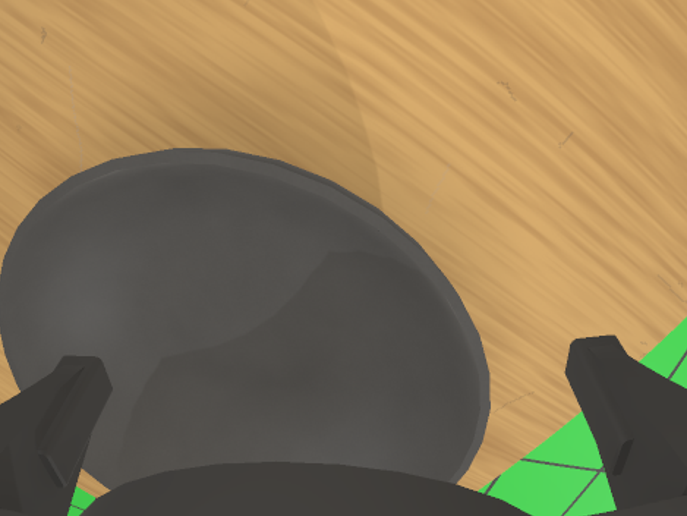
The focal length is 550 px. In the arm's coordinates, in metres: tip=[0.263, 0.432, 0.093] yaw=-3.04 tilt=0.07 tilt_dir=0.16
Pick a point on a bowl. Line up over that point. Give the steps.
Bowl: at (243, 320)
Where the gripper would land: (354, 236)
Error right in the picture ≈ -0.044 m
Error up in the picture ≈ -0.039 m
Picture right, in the arm's axes = (cos(yaw), sin(yaw)) = (cos(-3.04), sin(-3.04)) = (-0.995, -0.101)
Picture up, in the arm's axes = (-sin(yaw), cos(yaw)) = (0.101, -0.995)
Move = error right · picture right + error up · picture up = -0.044 · (-0.995, -0.101) + (-0.039) · (0.101, -0.995) = (0.040, 0.043) m
Goal = tip + move = (0.263, 0.432) + (0.040, 0.043) = (0.303, 0.475) m
Length of the move = √(0.040² + 0.043²) = 0.059 m
Lined up before moving (within 0.02 m)? 0.059 ≥ 0.02, so no
